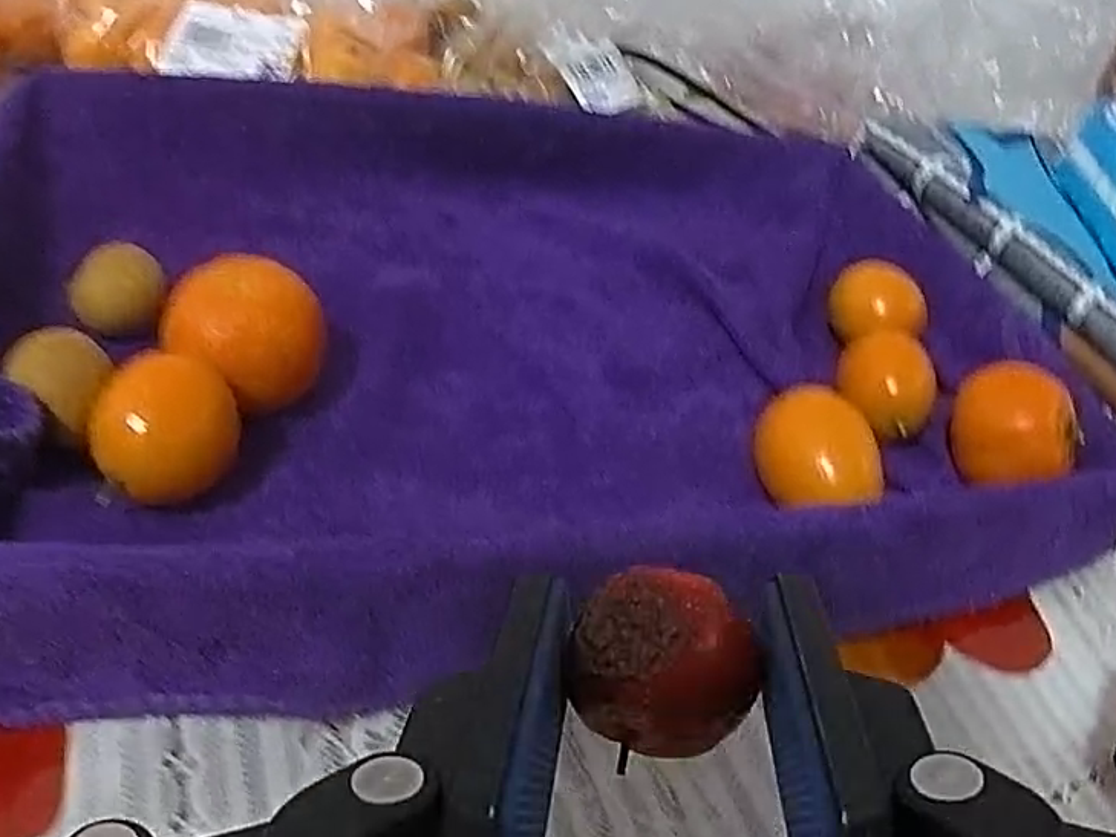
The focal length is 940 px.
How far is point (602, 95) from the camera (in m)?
0.387
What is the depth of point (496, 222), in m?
0.324
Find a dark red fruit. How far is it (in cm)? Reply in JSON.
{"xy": [663, 663], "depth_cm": 10.8}
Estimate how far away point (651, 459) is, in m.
0.247
